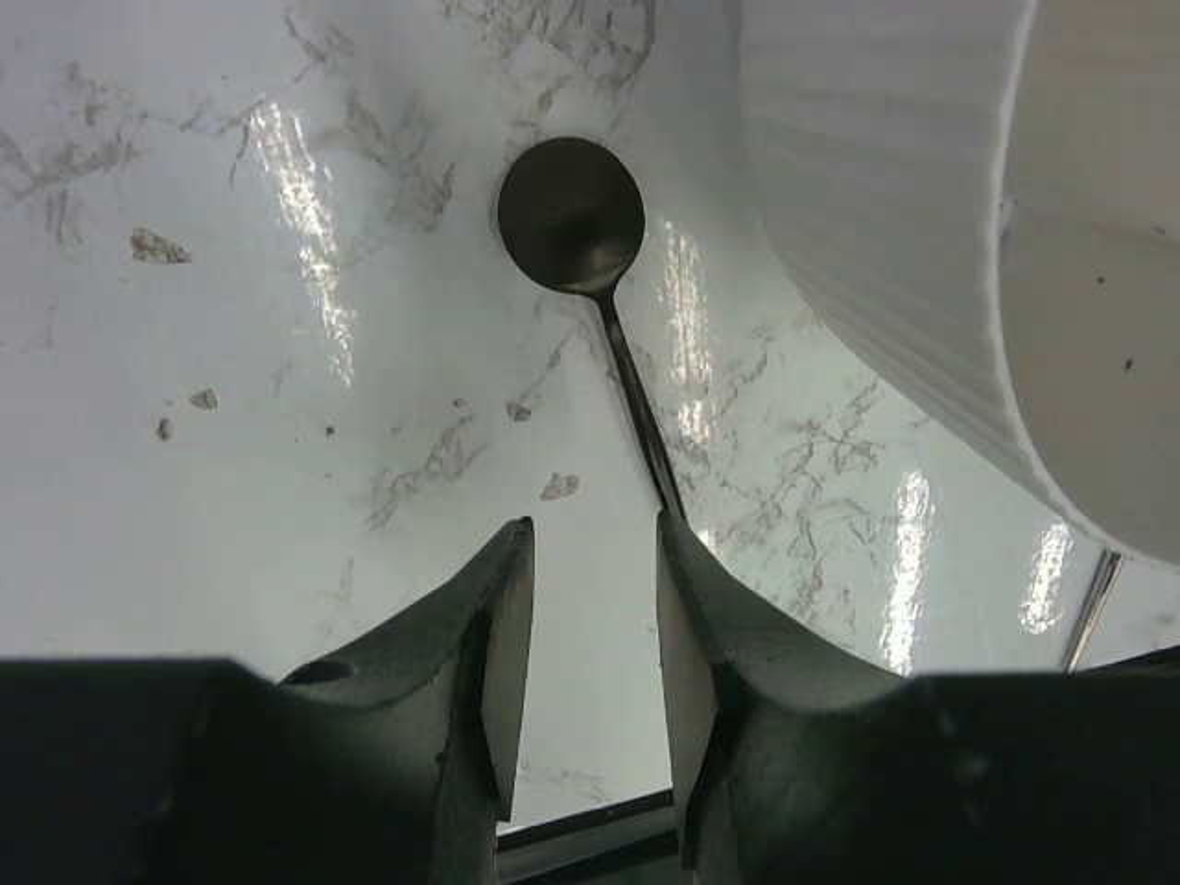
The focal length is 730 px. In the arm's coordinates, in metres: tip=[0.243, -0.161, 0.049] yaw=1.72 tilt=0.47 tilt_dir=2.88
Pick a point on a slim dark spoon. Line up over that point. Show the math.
Slim dark spoon: at (572, 203)
Spot straight below the gripper: (562, 449)
Error right in the image ≈ 0.002 m
Error up in the image ≈ 0.061 m
Image right, in the arm's axes = (cos(yaw), sin(yaw)) = (cos(1.72), sin(1.72)) = (-0.149, 0.989)
Image up, in the arm's axes = (-sin(yaw), cos(yaw)) = (-0.989, -0.149)
Move = error right · image right + error up · image up = 0.002 · (-0.149, 0.989) + 0.061 · (-0.989, -0.149) = (-0.061, -0.007) m
Target = tip + move = (0.243, -0.161) + (-0.061, -0.007) = (0.182, -0.168) m
Distance to move = √((-0.061)² + (-0.007)²) = 0.061 m
Lined up to begin with (within 0.02 m)? 0.061 ≥ 0.02, so no
